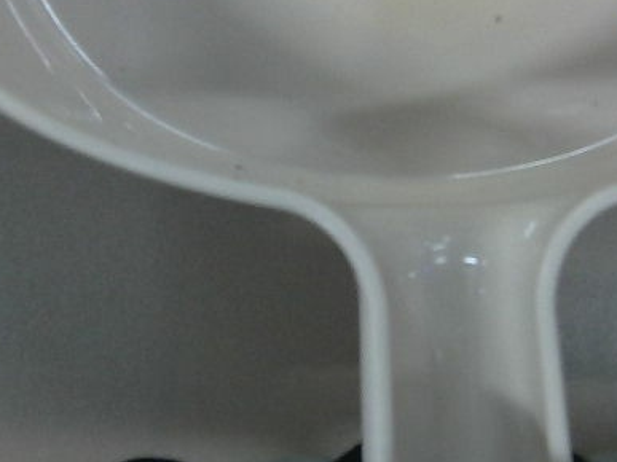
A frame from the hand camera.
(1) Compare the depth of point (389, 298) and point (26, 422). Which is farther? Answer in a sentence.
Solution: Measured from the camera, the farther of point (389, 298) and point (26, 422) is point (26, 422).
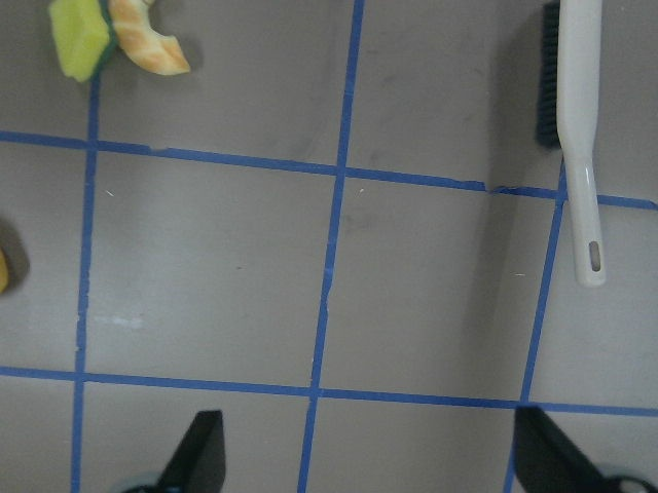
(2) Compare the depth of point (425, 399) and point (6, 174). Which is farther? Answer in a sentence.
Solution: Measured from the camera, the farther of point (425, 399) and point (6, 174) is point (425, 399).
